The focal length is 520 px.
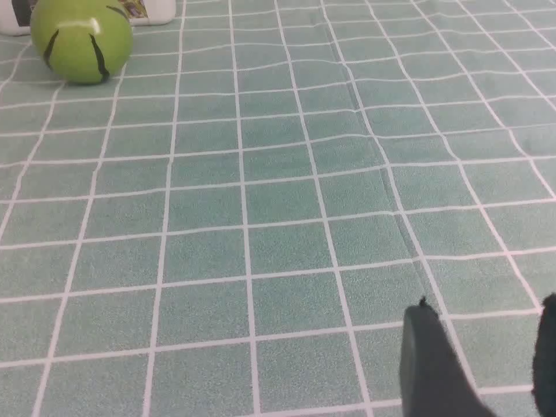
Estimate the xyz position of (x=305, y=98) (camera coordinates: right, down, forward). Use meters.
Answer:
(0.022, -0.088, 0.424)

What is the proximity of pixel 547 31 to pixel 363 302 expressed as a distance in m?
0.377

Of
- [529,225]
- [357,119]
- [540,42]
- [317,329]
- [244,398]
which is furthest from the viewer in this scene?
[540,42]

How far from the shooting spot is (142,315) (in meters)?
0.270

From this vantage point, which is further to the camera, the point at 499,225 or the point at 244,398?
the point at 499,225

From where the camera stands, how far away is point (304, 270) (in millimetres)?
289

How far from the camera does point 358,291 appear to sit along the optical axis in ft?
0.911

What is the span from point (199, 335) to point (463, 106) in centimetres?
27.3

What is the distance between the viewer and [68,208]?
335 mm

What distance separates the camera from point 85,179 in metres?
0.356

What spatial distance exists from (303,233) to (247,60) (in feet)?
0.739

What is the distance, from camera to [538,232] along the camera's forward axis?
30.5 centimetres

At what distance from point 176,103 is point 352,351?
0.854 ft

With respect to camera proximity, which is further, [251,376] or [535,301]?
[535,301]

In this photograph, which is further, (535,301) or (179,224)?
(179,224)

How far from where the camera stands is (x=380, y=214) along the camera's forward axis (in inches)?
12.61

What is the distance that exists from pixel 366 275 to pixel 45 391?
0.167 metres

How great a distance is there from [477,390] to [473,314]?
4.3 cm

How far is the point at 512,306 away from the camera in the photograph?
0.267 meters

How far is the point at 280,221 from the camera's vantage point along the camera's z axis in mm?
319

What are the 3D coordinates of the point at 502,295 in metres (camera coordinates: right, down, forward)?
(0.117, 0.045, 0.272)

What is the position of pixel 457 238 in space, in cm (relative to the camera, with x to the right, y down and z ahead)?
(10.4, 1.7, 30.4)

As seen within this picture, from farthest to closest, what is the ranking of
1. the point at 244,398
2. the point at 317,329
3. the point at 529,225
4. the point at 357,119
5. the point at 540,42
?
1. the point at 540,42
2. the point at 357,119
3. the point at 529,225
4. the point at 317,329
5. the point at 244,398
